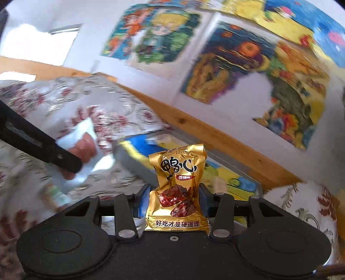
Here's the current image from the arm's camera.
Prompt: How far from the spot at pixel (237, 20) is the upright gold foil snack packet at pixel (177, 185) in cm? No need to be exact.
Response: 70

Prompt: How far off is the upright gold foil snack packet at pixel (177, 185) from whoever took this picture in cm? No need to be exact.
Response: 14

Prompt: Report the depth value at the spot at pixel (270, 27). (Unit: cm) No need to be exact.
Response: 42

